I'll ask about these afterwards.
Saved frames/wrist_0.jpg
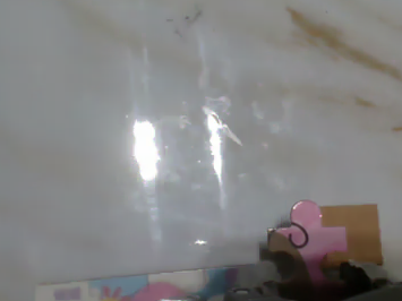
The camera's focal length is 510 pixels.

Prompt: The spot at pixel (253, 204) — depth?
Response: 268mm, roughly.

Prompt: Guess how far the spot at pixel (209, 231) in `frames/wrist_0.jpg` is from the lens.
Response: 266mm, roughly.

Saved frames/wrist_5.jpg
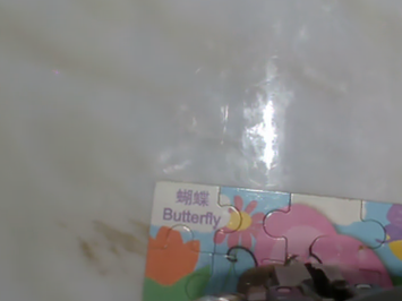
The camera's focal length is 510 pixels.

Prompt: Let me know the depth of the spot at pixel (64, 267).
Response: 228mm or so.

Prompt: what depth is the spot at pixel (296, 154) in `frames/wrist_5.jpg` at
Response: Estimated at 226mm.

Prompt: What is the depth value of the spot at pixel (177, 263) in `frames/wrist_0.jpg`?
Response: That's 264mm.

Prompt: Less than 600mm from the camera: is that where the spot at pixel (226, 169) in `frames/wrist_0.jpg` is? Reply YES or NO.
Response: YES

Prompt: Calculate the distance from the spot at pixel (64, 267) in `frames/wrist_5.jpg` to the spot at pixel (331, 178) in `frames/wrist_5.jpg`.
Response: About 124mm, straight-line.

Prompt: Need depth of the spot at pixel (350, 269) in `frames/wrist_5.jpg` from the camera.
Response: Roughly 216mm from the viewpoint.

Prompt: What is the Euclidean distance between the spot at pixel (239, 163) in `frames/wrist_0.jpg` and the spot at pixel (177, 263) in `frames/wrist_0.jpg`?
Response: Around 61mm, point to point.

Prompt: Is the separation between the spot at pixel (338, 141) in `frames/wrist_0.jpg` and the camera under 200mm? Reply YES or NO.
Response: NO

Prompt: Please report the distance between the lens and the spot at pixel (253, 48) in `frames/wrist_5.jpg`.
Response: Estimated at 233mm.

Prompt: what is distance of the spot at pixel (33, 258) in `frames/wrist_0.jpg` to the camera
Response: Estimated at 268mm.

